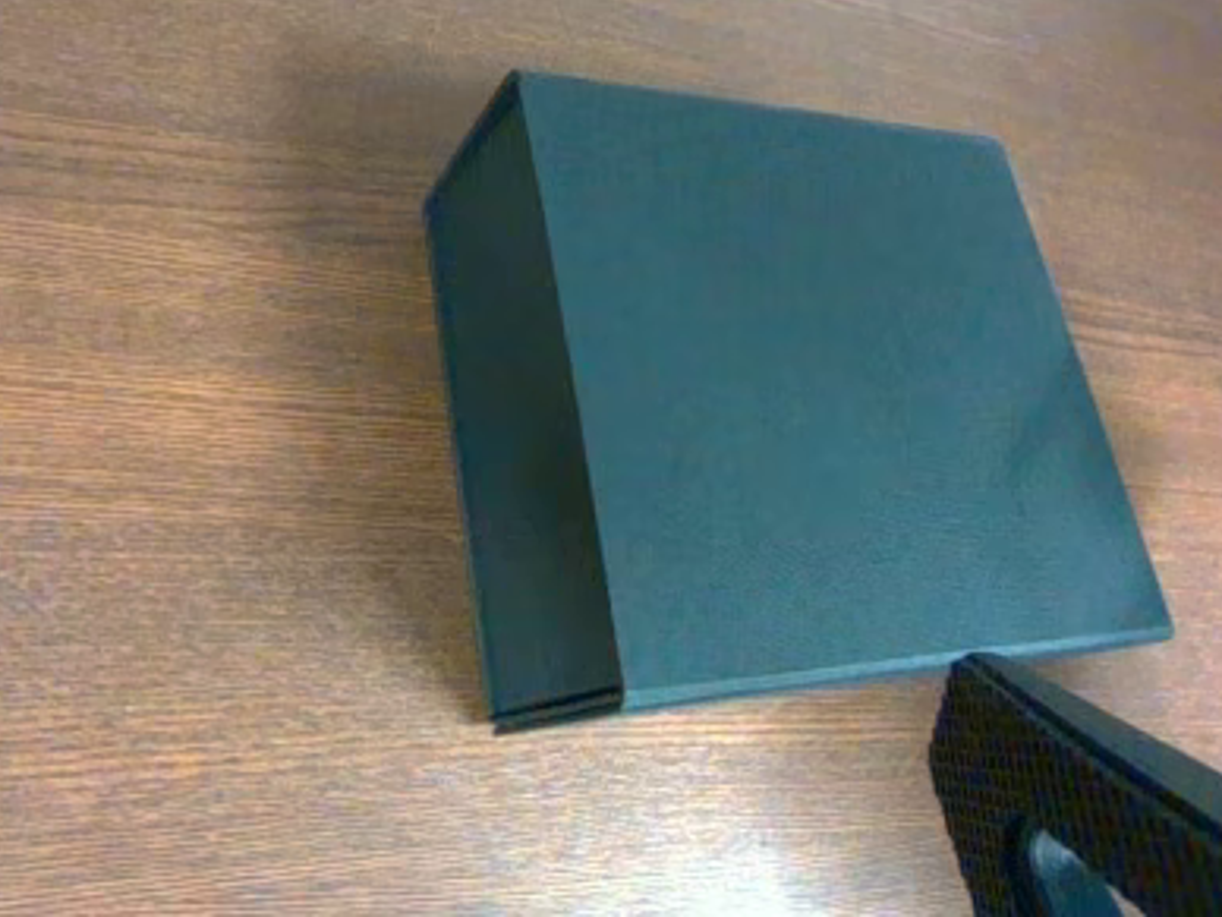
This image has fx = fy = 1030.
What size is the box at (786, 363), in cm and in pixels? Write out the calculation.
Physical size: about 21.5 cm
Edge pixels: (450, 409), (1065, 325)
Size in pixels = sqrt((1065 - 450)^2 + (409 - 325)^2) = 621 px
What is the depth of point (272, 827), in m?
0.278
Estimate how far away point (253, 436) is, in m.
0.316
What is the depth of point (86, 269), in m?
0.316
